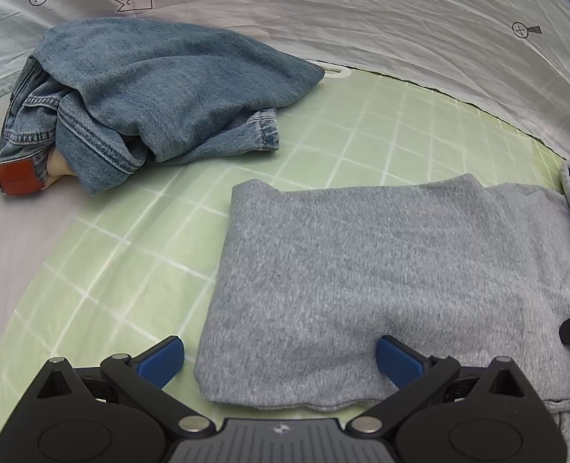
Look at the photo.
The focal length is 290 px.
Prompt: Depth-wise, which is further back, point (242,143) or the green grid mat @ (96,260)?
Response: Point (242,143) is more distant.

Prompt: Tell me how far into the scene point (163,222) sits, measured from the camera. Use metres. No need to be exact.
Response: 0.19 metres, roughly.

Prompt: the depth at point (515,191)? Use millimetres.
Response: The depth is 228 millimetres.

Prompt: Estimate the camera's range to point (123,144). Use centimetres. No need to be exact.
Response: Close to 19 centimetres.

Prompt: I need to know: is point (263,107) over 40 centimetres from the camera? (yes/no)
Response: no

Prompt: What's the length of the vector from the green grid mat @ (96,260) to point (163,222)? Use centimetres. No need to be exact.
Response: About 6 centimetres, straight-line.

